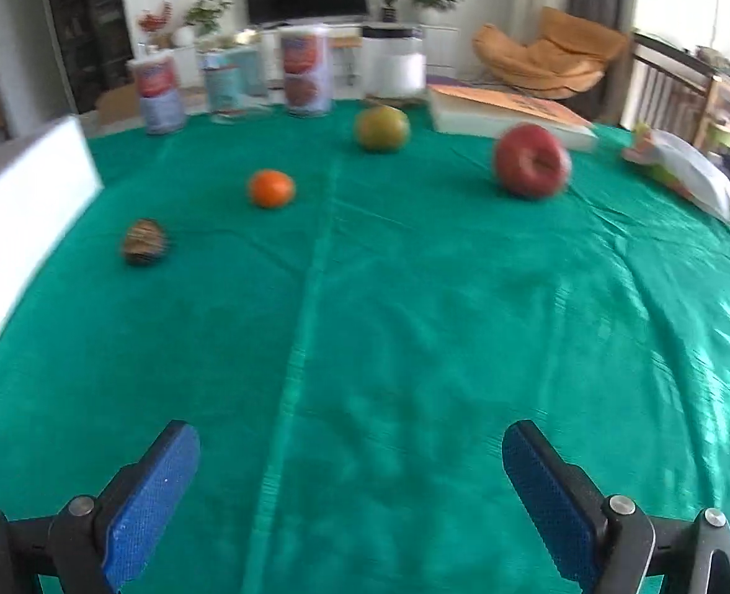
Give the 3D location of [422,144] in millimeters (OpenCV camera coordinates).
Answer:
(63, -165, 386)

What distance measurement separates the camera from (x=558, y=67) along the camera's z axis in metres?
1.43

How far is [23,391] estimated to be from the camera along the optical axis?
0.578 feet

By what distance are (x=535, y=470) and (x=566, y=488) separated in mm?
14

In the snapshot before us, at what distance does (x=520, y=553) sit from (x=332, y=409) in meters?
0.11

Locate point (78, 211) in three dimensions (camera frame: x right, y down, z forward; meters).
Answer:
(-0.308, -0.098, 0.322)

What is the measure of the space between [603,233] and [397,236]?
7.25 inches

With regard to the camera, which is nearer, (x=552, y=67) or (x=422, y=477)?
(x=422, y=477)

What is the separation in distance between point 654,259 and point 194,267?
0.37 m

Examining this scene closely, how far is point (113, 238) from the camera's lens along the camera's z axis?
0.941 feet

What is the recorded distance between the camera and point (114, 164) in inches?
15.85

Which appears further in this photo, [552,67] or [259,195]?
[552,67]

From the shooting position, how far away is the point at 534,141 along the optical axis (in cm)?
27.5

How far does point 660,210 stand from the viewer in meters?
0.32

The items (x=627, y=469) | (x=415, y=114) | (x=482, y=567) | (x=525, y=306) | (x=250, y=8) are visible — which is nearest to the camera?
(x=482, y=567)

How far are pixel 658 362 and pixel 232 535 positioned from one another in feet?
0.86

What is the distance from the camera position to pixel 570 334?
0.685 feet

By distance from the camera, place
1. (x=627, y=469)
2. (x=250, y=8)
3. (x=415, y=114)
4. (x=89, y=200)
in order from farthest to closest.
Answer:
(x=250, y=8)
(x=415, y=114)
(x=89, y=200)
(x=627, y=469)

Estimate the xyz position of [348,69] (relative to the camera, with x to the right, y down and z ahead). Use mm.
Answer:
(-96, -1587, 2322)

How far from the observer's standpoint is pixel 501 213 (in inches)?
11.57

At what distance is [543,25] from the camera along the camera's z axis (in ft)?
5.64

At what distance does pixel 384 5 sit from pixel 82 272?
2.79m

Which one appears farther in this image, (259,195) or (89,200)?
(89,200)
